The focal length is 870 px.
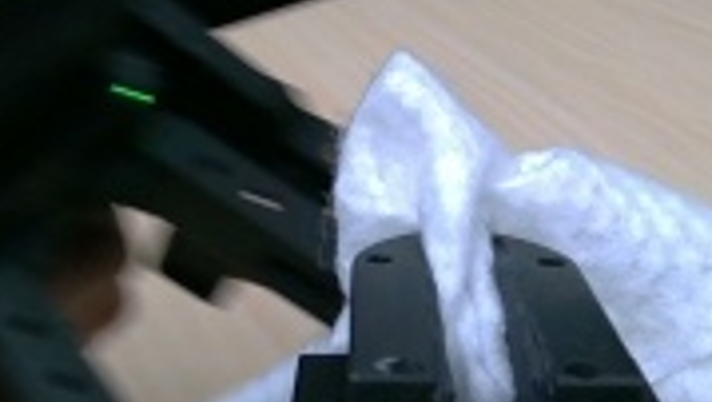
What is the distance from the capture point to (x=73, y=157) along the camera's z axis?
13.6 centimetres

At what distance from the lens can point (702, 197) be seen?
1.197 ft

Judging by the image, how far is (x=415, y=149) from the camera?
0.384 ft

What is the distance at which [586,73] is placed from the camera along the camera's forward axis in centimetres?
44.6

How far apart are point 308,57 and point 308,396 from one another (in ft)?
1.304

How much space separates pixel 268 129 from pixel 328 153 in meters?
0.012

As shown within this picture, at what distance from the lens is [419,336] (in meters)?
0.080

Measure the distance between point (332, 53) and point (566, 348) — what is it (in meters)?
0.410

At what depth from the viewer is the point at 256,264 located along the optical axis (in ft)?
0.516

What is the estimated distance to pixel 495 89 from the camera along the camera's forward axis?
0.439 m

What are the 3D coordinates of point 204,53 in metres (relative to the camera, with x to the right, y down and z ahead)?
(-0.027, -0.026, 0.155)

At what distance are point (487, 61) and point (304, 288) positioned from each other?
0.327 meters

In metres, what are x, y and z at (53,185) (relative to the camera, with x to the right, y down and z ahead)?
(-0.047, -0.002, 0.134)

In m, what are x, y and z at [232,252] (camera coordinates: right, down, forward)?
(-0.022, 0.010, 0.157)

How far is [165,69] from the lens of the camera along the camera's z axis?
0.155m

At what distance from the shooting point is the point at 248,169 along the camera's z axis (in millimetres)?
151
